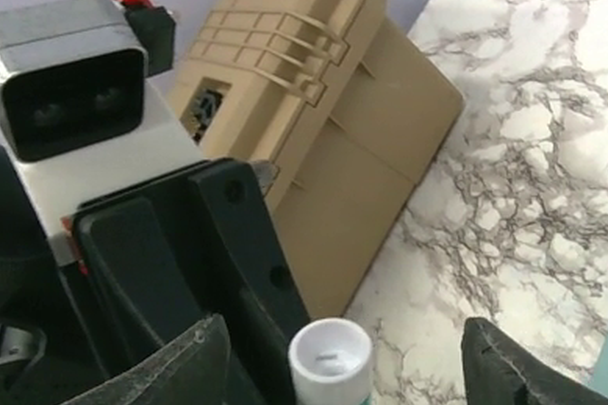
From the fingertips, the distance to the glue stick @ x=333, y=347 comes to 7 mm.
